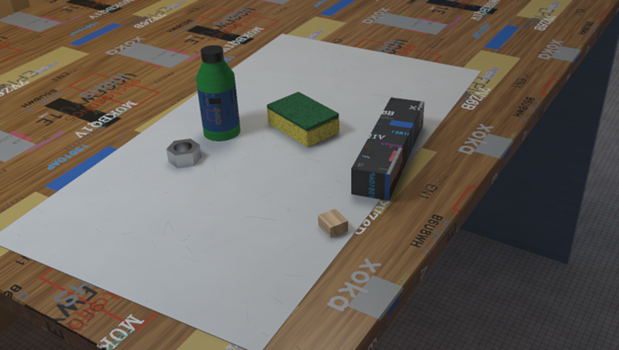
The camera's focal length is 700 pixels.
**The box at (387, 149) — depth, in cm? Return JSON.**
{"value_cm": 87.1}

**For this photo, is the block at (333, 223) or the sponge at (303, 119) closer to the camera? Return JSON.**
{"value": "block"}

**The nut at (184, 153) — depth, in cm? Return JSON.**
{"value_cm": 91.8}

**What depth does the camera see the spot at (34, 235) at, in cm? Return JSON.**
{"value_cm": 82.0}

**The spot at (375, 131) is how far from the camera, in cm? Return JSON.**
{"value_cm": 90.9}

